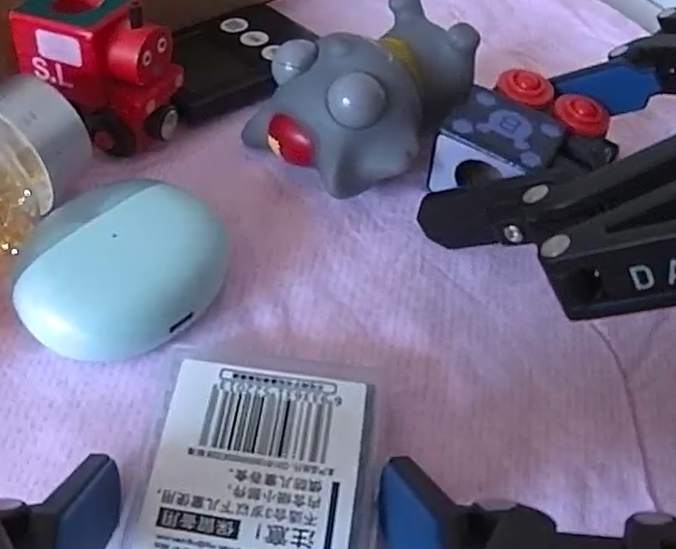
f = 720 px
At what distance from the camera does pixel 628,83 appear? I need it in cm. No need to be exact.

22 centimetres, roughly.

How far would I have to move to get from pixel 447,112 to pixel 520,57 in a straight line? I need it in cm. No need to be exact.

About 9 centimetres.

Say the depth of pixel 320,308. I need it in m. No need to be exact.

0.20 metres or so.

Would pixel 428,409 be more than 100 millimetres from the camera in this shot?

Yes.

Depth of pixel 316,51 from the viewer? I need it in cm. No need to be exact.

Somewhere near 22 centimetres.

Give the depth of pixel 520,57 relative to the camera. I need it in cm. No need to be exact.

30 centimetres, roughly.

